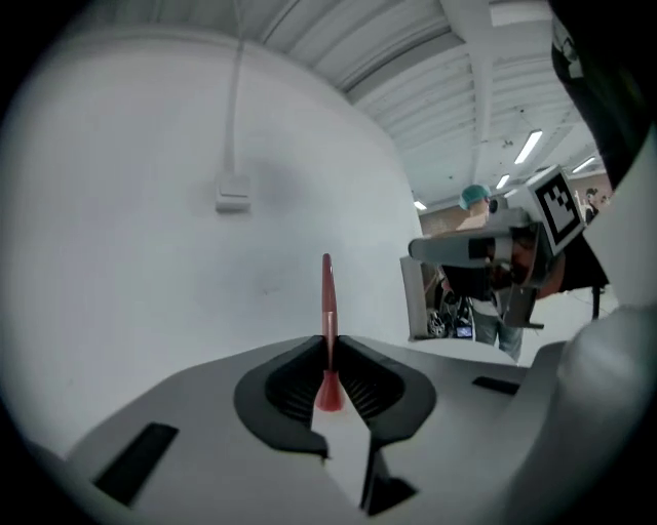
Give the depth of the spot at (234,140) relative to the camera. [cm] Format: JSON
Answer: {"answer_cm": 34.5}
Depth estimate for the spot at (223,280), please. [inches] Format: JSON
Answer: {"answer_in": 12.3}
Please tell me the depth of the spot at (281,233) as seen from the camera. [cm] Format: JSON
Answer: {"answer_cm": 43.5}
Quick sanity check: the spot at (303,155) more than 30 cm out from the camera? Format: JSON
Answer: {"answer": true}
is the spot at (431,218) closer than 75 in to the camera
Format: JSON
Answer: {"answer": false}
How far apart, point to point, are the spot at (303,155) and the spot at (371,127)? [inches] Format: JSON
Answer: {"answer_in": 47.0}
